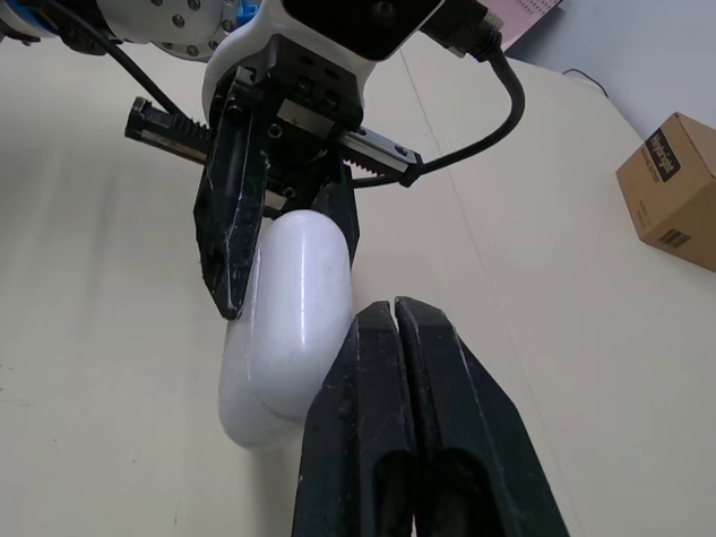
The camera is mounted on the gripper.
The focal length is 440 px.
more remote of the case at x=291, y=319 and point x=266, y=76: point x=266, y=76
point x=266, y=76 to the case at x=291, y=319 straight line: 90 mm
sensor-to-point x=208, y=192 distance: 122 mm
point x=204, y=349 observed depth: 243 mm
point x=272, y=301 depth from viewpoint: 93 mm
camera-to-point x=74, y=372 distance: 213 mm
